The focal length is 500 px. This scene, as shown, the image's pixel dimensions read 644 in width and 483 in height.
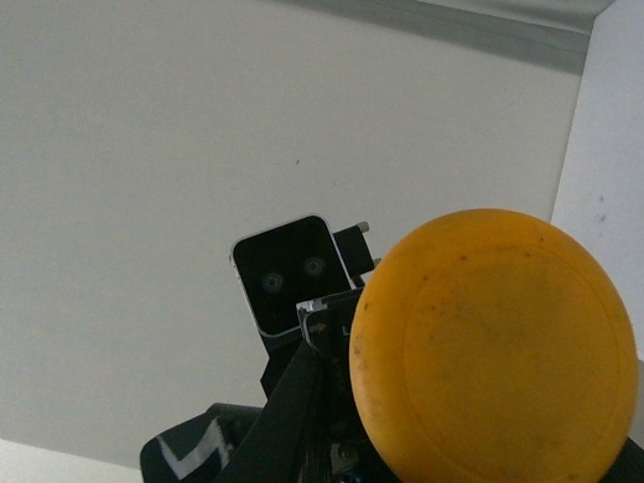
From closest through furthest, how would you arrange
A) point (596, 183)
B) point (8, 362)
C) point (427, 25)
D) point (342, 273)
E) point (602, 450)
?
point (602, 450) < point (342, 273) < point (596, 183) < point (427, 25) < point (8, 362)

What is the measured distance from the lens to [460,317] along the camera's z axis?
0.064 meters

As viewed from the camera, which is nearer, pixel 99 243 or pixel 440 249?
pixel 440 249

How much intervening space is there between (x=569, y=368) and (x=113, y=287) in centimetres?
82.1

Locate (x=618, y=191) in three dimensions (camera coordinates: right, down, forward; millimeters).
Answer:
(365, -62, 581)

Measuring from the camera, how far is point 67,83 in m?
0.769

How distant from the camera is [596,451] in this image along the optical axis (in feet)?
0.199

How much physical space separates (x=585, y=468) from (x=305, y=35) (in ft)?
2.555

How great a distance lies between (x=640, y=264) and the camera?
506 millimetres

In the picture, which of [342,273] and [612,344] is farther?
[342,273]

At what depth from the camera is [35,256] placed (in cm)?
79.7

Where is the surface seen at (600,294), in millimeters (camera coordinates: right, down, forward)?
(38, 7, 64)

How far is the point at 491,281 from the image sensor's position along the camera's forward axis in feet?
0.212

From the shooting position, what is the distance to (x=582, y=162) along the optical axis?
696mm

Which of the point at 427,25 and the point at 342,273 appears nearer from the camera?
the point at 342,273

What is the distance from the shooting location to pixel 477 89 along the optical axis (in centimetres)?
75.9

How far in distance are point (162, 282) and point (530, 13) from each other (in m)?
0.712

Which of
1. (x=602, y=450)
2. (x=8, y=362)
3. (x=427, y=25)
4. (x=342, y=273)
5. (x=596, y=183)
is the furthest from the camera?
(x=8, y=362)

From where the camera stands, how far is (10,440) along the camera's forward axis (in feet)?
2.732

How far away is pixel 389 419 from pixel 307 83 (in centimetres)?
74.8

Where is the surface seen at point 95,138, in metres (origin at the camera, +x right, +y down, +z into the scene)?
(-0.349, -0.160, 0.776)

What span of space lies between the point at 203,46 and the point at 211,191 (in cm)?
22.3

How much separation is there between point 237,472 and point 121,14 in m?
0.841
